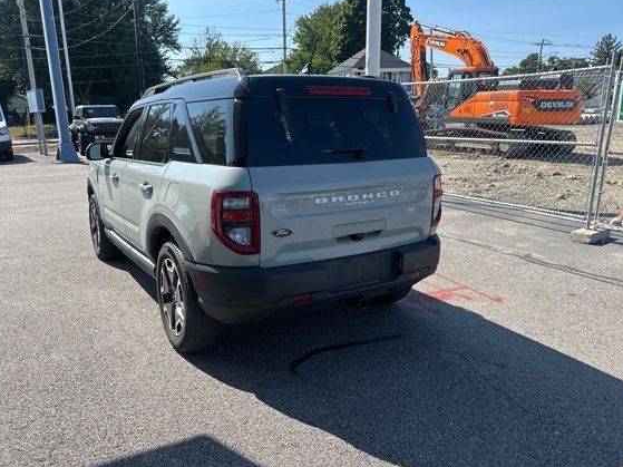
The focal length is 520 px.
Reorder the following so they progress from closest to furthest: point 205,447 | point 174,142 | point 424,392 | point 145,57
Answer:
point 205,447 < point 424,392 < point 174,142 < point 145,57

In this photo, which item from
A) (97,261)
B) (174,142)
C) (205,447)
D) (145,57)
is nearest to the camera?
(205,447)

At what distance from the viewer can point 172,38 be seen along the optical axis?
4856 centimetres

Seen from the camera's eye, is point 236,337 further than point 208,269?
Yes

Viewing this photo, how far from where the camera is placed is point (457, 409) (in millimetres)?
3208

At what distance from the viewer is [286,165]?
3.36m

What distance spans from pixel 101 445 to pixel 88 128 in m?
18.8

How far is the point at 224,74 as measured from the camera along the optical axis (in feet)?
13.0

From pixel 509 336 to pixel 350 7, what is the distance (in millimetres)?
67004

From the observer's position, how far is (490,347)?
4.06 metres

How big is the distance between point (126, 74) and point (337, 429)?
158 feet

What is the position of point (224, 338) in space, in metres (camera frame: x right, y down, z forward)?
(-0.71, 0.86, 4.27)

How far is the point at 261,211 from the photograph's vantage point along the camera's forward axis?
3216mm

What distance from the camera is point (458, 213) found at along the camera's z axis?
29.3ft

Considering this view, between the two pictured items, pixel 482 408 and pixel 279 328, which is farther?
pixel 279 328

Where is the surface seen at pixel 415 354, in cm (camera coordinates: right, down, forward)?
(79, 92, 395)

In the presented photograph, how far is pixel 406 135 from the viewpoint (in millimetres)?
4021

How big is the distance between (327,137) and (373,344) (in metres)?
1.68

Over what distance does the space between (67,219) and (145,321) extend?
5.25 metres

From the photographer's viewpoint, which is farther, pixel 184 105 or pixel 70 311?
pixel 70 311

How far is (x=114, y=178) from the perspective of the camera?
524cm

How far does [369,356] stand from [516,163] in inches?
523

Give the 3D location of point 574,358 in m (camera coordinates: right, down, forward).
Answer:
(1.95, 0.93, 3.86)
